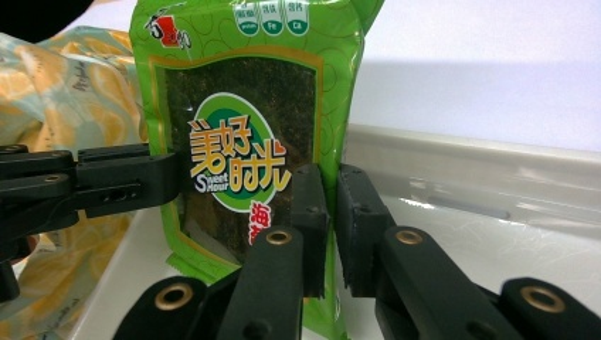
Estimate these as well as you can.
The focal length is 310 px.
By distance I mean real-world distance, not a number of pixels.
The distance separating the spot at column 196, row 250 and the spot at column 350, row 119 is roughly 0.117 metres.
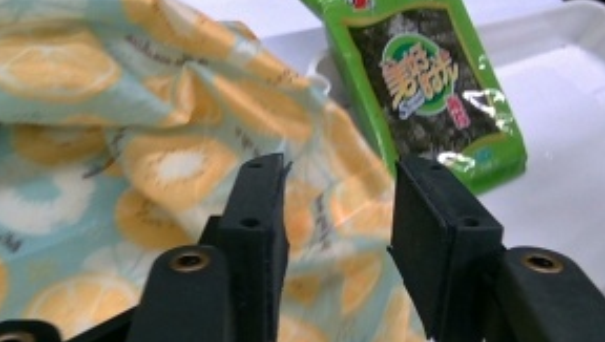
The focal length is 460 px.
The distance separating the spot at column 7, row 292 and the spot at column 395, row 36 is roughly 0.232 metres.
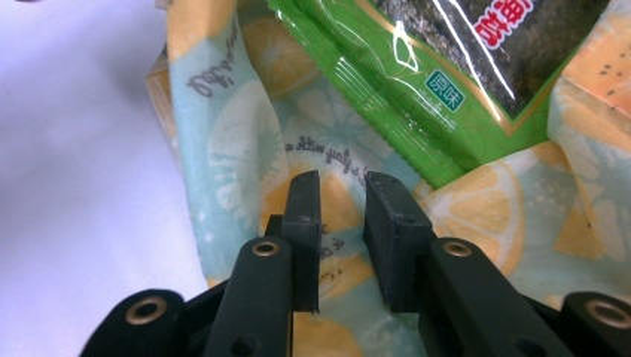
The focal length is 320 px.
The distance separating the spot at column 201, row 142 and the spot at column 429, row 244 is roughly 0.058 metres.
